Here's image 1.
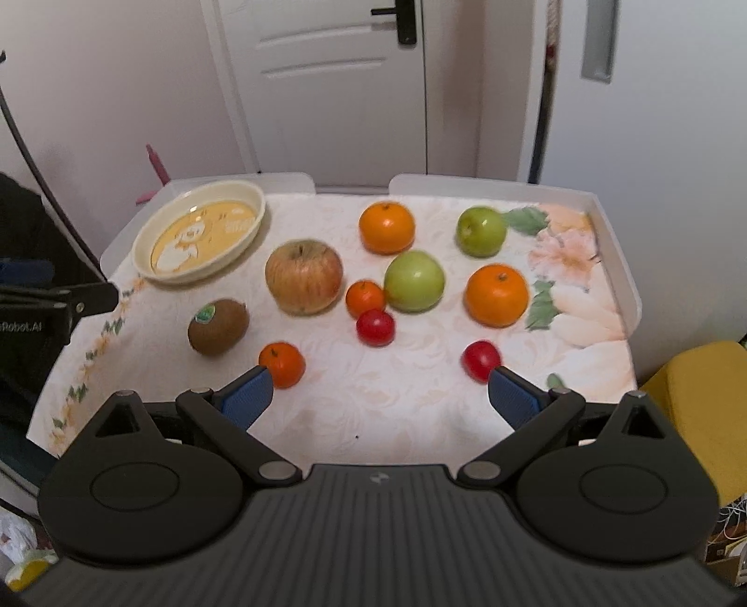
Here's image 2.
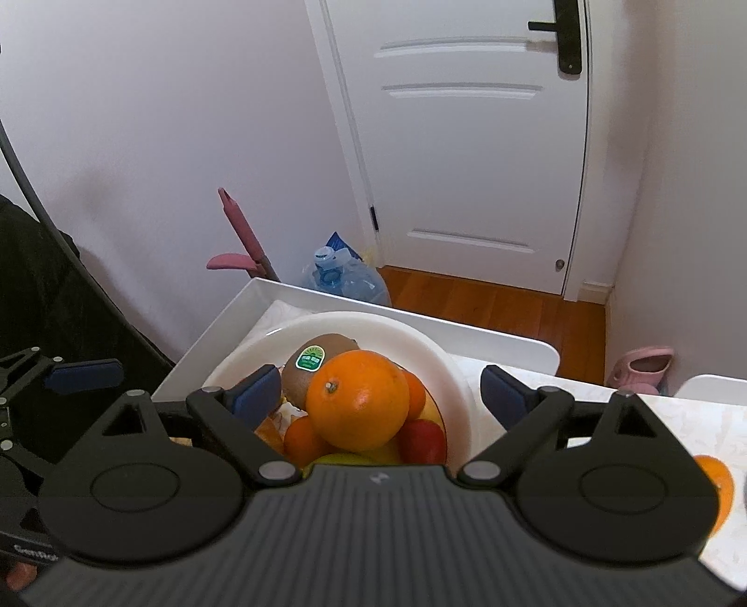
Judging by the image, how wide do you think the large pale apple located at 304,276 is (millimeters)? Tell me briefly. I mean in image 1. About 69 millimetres.
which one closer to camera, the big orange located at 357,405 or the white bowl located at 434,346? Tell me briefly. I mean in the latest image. The big orange, it seems.
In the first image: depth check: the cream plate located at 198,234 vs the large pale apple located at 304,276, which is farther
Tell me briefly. Farther: the cream plate
